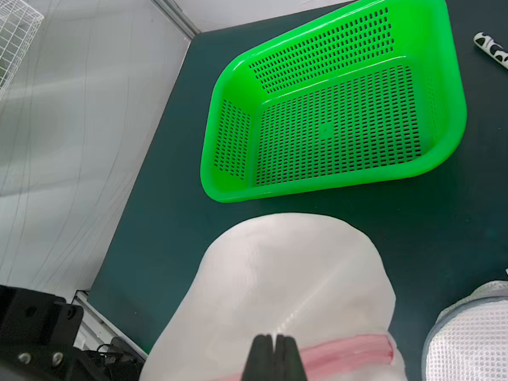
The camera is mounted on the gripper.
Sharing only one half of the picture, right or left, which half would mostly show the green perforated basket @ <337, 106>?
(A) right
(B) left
(A)
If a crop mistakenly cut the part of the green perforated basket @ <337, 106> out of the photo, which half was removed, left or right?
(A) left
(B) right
(B)
